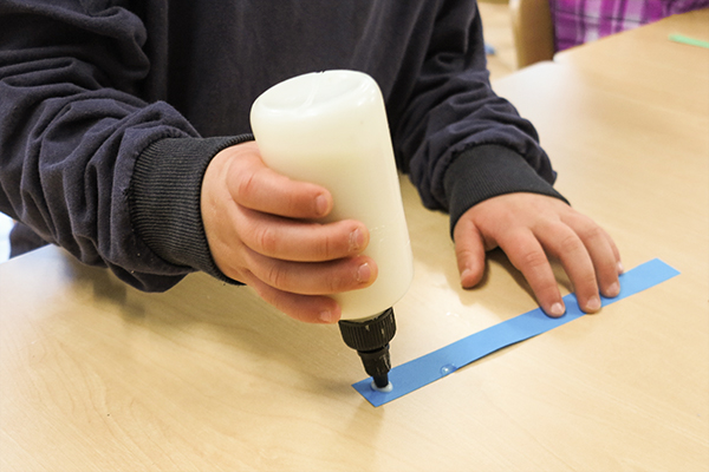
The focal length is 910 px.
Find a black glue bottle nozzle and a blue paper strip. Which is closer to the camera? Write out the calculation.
Black glue bottle nozzle: at (371, 343), depth ≈ 38.2 cm
Blue paper strip: at (501, 336), depth ≈ 43.6 cm
Compare the depths: 38.2 < 43.6
Closer to the camera: black glue bottle nozzle
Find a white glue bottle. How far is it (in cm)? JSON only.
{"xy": [357, 185], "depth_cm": 33.4}
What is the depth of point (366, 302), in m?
0.361
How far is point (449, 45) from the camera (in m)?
0.645
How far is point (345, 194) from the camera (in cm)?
33.4
